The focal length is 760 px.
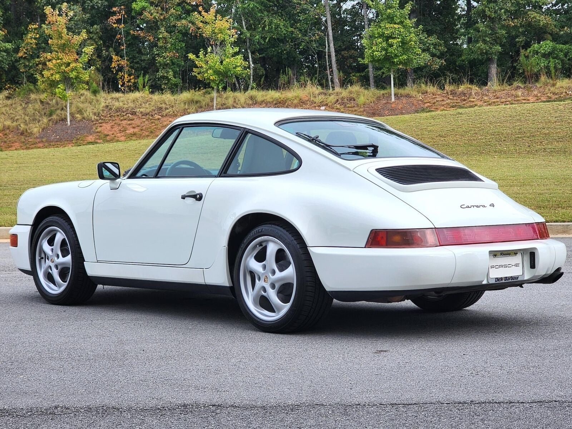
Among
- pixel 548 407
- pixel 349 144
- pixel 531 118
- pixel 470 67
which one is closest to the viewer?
pixel 548 407

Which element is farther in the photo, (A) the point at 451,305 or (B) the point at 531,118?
(B) the point at 531,118

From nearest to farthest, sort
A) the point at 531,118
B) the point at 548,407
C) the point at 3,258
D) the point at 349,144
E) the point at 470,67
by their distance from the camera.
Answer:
1. the point at 548,407
2. the point at 349,144
3. the point at 3,258
4. the point at 531,118
5. the point at 470,67

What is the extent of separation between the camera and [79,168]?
26547mm

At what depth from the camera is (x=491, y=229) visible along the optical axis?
16.0 feet

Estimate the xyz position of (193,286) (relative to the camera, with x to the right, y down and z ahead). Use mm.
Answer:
(-678, 526, 5539)

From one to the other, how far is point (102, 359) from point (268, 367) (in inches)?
41.0

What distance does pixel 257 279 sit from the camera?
516 centimetres

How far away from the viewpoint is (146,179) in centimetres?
599

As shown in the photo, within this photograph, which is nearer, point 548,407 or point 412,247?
point 548,407

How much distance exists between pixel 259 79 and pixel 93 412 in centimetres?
6163

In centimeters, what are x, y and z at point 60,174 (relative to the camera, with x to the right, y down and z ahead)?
(-734, -131, 2464)

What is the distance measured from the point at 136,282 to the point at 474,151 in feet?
73.1

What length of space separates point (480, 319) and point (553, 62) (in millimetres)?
46988

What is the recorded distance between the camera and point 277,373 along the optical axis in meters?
4.14

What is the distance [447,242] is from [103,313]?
303 centimetres

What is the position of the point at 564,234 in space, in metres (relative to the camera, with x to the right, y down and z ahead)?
(4.62, 0.33, 12.52)

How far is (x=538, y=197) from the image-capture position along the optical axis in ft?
53.3

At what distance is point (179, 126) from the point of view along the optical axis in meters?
6.06

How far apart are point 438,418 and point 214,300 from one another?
12.4 feet

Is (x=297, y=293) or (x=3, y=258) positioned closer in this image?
(x=297, y=293)

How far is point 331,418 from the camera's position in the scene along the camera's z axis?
3332 mm

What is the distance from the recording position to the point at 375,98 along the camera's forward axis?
41688mm
